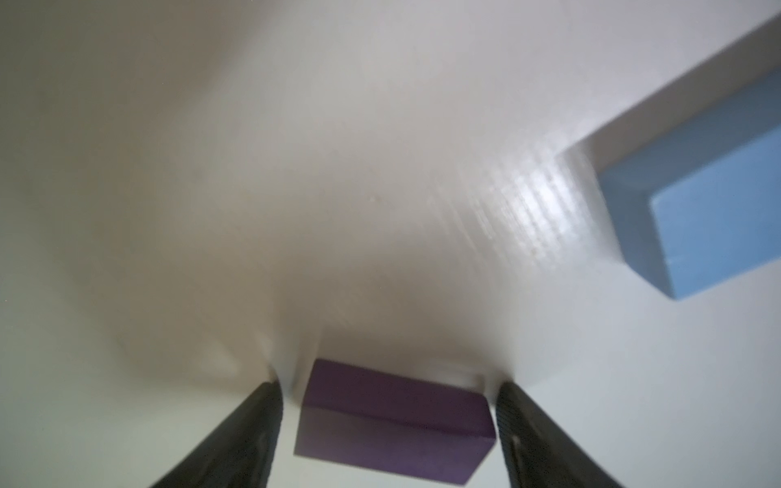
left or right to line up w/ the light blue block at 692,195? right
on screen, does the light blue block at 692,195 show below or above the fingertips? above
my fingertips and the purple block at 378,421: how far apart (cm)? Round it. 2
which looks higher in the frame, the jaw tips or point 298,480 the jaw tips
